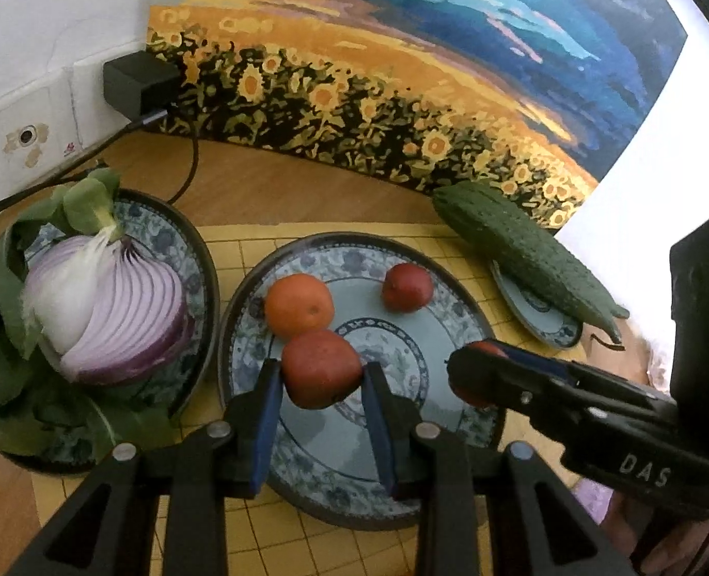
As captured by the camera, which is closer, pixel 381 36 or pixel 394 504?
pixel 394 504

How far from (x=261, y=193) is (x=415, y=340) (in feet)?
0.526

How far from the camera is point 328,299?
0.512 feet

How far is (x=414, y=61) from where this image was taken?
0.203m

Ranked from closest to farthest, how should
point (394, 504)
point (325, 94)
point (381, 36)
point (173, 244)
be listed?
point (394, 504)
point (173, 244)
point (381, 36)
point (325, 94)

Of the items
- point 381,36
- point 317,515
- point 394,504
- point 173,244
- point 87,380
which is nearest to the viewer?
point 87,380

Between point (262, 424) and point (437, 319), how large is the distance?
0.155 metres

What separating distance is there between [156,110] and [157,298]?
16.2cm

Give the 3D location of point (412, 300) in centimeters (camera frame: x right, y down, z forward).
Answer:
(3.5, 0.7, 18.6)

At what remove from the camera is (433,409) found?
174 mm

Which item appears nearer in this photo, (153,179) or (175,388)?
(175,388)

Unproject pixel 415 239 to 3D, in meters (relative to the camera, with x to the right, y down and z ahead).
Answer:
(0.051, -0.041, 0.260)

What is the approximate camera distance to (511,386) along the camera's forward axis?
106 millimetres

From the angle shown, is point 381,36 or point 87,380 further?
point 381,36

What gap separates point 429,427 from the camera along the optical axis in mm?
80

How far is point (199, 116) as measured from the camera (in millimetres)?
229

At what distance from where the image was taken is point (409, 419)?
0.086 m

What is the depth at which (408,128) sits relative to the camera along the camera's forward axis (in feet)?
0.834

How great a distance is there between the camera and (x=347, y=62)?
0.670ft

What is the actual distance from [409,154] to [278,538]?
30.6 centimetres

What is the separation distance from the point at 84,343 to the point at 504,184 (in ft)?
1.189

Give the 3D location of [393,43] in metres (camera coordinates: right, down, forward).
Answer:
(0.036, -0.189, 0.190)

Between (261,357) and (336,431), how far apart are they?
2.13 inches
